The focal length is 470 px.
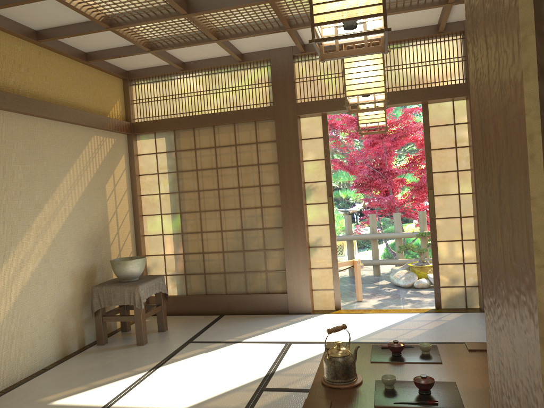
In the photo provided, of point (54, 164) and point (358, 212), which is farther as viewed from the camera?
point (358, 212)

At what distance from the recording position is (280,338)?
14.6 ft

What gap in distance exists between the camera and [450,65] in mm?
4929

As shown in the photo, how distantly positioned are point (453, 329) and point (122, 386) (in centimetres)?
293

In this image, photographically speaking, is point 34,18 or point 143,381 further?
point 34,18

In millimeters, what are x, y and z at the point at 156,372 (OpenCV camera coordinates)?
(-933, 1361, 3802)

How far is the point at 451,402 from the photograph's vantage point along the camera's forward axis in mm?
2172

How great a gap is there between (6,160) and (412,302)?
472cm

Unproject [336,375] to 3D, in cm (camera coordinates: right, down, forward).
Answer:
(34, 89, 245)

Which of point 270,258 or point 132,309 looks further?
point 270,258

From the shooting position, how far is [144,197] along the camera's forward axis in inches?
229

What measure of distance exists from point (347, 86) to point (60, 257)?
328 cm

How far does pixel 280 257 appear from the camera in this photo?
544cm

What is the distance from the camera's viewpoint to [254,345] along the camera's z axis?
432cm

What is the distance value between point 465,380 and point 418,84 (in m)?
3.43

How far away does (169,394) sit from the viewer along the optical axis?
3.35 metres

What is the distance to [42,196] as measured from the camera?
14.0 ft

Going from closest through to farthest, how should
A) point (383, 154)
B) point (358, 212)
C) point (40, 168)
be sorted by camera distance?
1. point (40, 168)
2. point (383, 154)
3. point (358, 212)

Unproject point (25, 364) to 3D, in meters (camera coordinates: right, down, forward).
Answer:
(-2.06, 1.34, 3.94)

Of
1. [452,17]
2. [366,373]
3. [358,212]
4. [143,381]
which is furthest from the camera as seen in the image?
[358,212]

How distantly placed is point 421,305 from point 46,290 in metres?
4.12

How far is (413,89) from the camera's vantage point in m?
4.94

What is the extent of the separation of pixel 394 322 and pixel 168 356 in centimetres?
221
